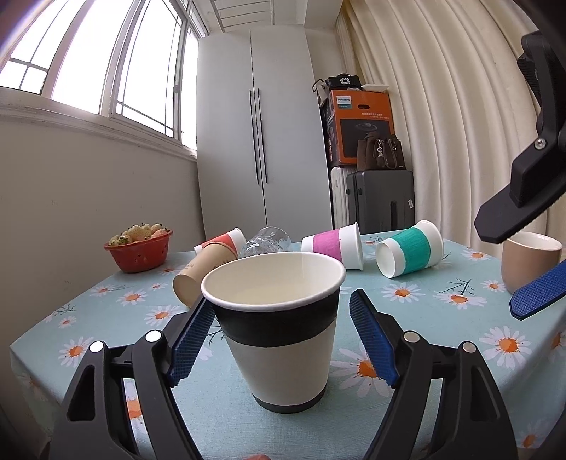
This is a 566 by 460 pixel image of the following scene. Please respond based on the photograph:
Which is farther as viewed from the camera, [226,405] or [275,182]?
[275,182]

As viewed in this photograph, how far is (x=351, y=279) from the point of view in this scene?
0.305 m

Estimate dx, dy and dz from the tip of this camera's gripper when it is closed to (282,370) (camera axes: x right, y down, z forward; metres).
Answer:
(-0.001, 0.029, -0.040)

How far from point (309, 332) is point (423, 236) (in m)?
0.264

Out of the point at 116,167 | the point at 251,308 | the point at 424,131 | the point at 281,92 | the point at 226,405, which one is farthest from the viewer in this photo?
the point at 281,92

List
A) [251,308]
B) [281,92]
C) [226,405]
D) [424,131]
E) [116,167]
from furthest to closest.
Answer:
1. [281,92]
2. [424,131]
3. [116,167]
4. [226,405]
5. [251,308]

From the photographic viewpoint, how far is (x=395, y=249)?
0.265 meters

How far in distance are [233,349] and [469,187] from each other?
3.555ft

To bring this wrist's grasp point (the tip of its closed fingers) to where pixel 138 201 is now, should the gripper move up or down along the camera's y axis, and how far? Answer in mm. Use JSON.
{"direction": "up", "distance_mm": 206}

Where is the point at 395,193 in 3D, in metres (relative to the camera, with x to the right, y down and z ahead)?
(0.635, -0.251, 1.120)

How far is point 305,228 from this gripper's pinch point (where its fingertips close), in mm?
1558

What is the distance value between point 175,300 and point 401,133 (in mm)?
1499

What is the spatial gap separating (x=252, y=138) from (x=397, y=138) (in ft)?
3.396

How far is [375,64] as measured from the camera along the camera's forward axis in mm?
1220

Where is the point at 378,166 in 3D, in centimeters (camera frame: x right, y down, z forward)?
(54.6, -40.8, 114.1)

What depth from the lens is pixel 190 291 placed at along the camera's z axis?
245mm

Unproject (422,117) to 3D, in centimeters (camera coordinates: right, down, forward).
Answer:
(76.8, -66.5, 90.3)

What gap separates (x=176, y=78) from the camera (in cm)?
120.7

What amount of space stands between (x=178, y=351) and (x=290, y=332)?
0.045m

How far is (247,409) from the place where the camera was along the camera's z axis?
0.362 feet

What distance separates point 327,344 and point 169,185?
1.354m

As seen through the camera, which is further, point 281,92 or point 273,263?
point 281,92

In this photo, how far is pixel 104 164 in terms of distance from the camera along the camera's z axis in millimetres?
607

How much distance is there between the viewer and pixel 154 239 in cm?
40.6

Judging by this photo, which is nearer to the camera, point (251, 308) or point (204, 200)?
point (251, 308)

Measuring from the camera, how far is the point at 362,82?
146.5 cm

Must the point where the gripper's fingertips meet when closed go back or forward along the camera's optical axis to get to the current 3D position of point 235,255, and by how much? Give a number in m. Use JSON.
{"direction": "forward", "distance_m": 0.183}
